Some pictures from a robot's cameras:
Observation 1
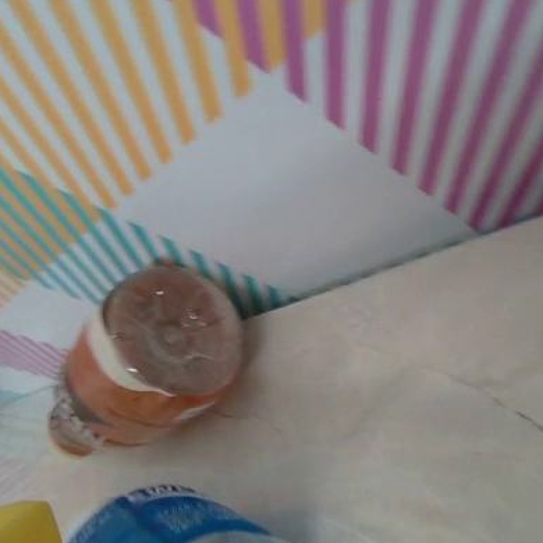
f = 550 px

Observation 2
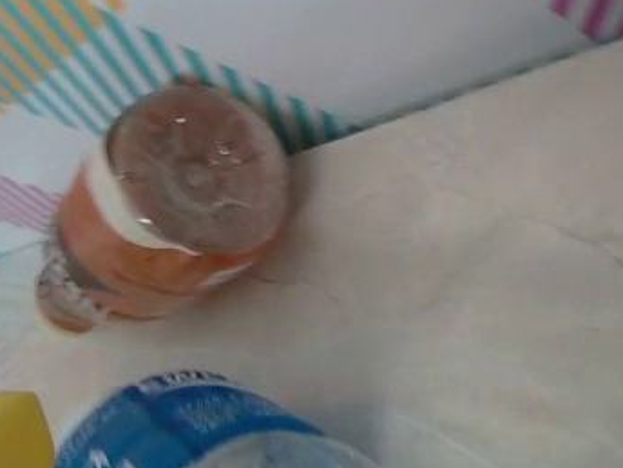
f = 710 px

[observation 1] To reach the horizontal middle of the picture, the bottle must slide right.
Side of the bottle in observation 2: left.
